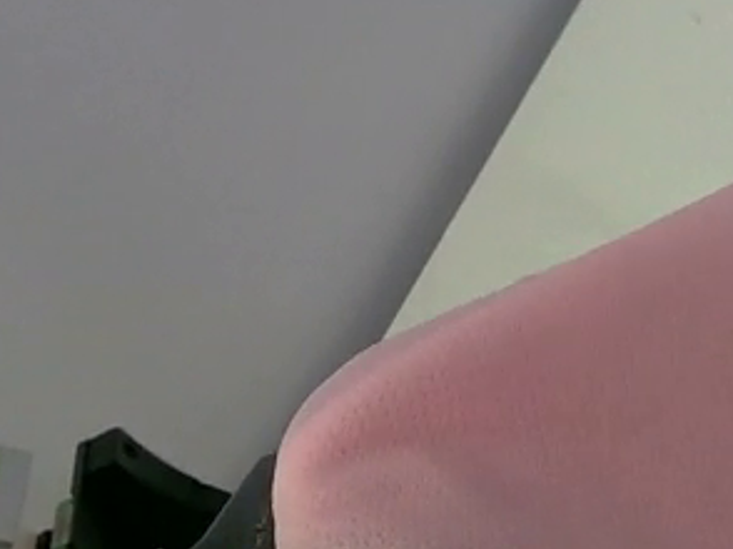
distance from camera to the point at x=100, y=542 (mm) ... 325
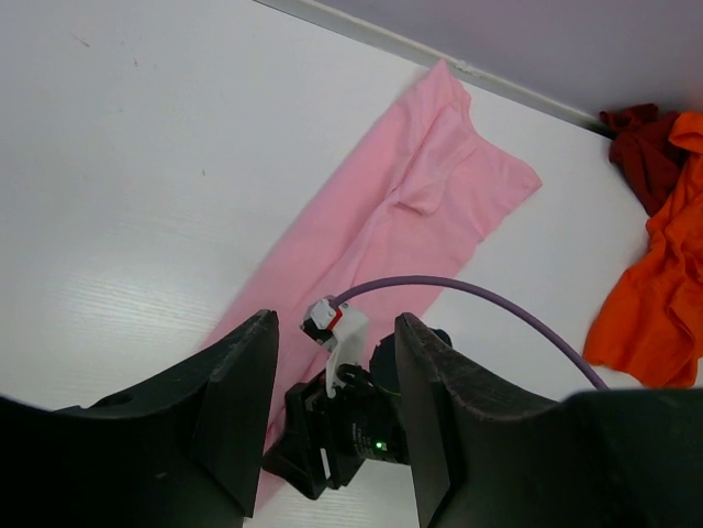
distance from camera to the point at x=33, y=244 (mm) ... 412
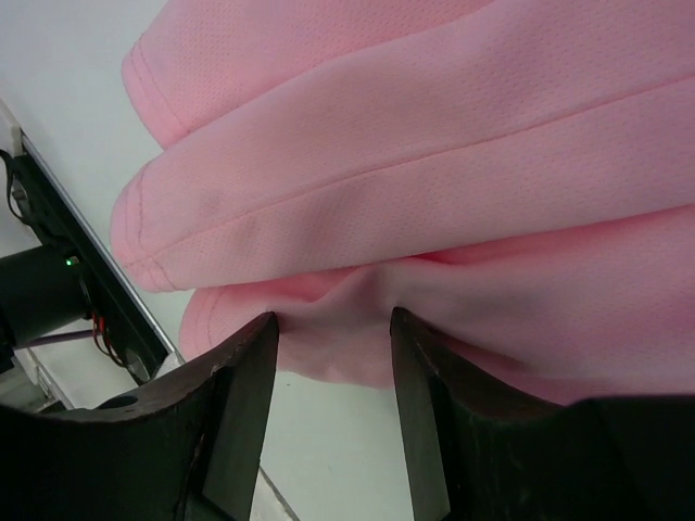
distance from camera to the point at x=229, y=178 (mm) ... 141
